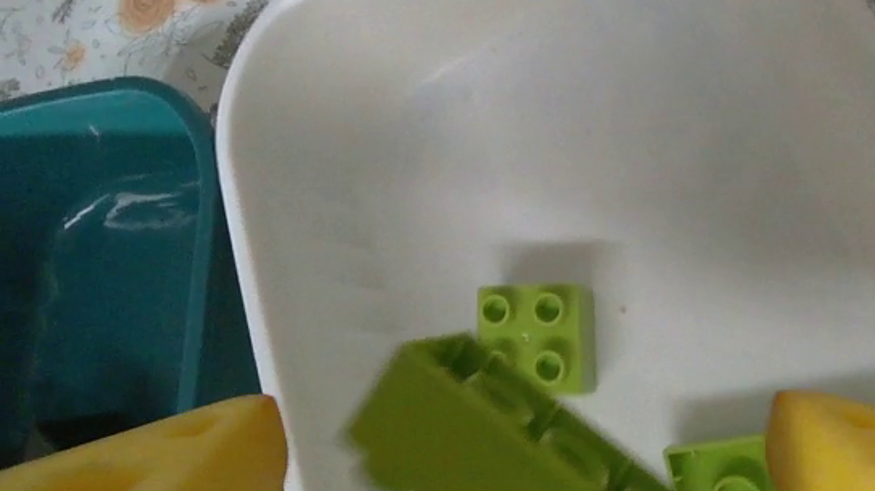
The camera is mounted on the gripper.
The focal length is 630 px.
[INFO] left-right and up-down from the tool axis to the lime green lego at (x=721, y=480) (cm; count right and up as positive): [+5.2, -6.7]
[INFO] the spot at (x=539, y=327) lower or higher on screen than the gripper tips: higher
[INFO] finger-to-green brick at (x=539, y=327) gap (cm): 8.9
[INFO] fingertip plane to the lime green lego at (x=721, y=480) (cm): 4.5
